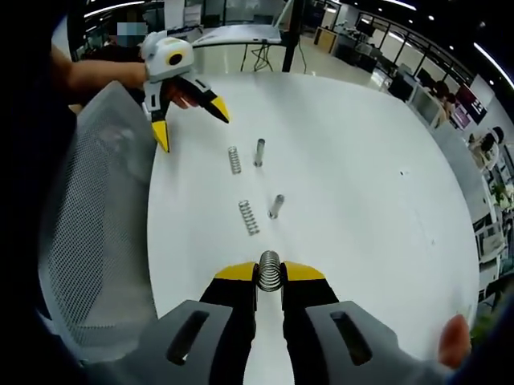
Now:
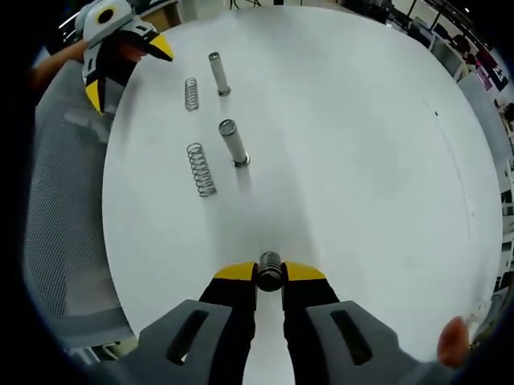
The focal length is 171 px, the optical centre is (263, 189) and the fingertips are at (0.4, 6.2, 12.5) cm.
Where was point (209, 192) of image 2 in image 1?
[255, 232]
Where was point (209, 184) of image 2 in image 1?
[254, 227]
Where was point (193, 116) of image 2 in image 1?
[237, 178]
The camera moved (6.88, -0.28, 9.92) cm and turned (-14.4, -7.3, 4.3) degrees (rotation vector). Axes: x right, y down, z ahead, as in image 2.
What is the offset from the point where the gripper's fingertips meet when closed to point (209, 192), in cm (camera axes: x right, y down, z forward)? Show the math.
Same point in image 1: (255, 232)
Lens distortion: small
With the camera's turn undone = (255, 232) rotated by (14.4, 7.3, -4.3) degrees = (278, 188)
Shift in x = 278 − 209 = 69 px
Pixels from centre = 278 − 263 = 15 px
Depth = (focal length × move right − pixels from centre × move ahead) / shift = (171 × 6.88 − 15 × 9.92) / 69 = (1176.48 − 148.8) / 69 = 1027.68 / 69 = 14.9 cm
Right of the camera ≈ -4.9 cm
Down from the camera ≈ 0.2 cm
Offset = (right, down, depth) − fingertips = (-4.9, 0.2, 14.9) − (0.4, 6.2, 12.5) = (-5.3, -6.0, 2.4) cm
If I closed now, would that point be between the fingertips? no
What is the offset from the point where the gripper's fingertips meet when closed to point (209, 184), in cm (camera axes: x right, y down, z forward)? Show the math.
Same point in image 1: (254, 227)
Lens distortion: small
With the camera's turn undone = (254, 227) rotated by (14.4, 7.3, -4.3) degrees = (277, 183)
Shift in x = 277 − 209 = 68 px
Pixels from centre = 277 − 263 = 14 px
Depth = (focal length × move right − pixels from centre × move ahead) / shift = (171 × 6.88 − 14 × 9.92) / 68 = (1176.48 − 138.88) / 68 = 1037.6 / 68 = 15.3 cm
Right of the camera ≈ -5.0 cm
Down from the camera ≈ -0.5 cm
Offset = (right, down, depth) − fingertips = (-5.0, -0.5, 15.3) − (0.4, 6.2, 12.5) = (-5.4, -6.7, 2.8) cm
If I closed now, would that point be between the fingertips? no
